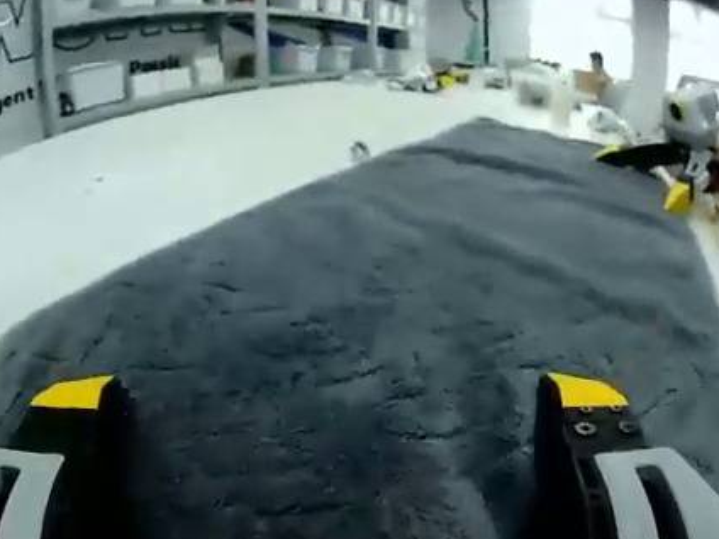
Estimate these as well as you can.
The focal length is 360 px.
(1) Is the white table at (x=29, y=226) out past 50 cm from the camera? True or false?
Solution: false
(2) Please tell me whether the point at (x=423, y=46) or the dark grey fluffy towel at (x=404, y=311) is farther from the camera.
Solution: the point at (x=423, y=46)
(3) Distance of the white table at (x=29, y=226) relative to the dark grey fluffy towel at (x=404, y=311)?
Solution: about 31.4 cm
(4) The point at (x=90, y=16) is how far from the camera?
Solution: about 113.0 cm
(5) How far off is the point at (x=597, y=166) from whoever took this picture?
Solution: about 35.1 cm
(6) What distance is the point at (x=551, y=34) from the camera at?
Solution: about 421.0 cm
